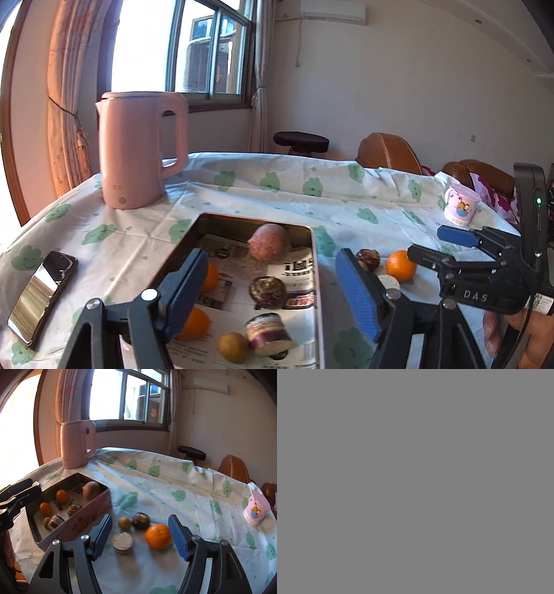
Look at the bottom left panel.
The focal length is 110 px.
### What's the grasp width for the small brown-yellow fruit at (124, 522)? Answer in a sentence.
The span of the small brown-yellow fruit at (124, 522) from edge to edge is 2.5cm.

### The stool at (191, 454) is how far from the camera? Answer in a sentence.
The photo places the stool at (191, 454) at a depth of 172.2cm.

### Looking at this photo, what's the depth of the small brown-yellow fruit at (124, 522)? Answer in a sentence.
In this image, the depth of the small brown-yellow fruit at (124, 522) is roughly 18.6cm.

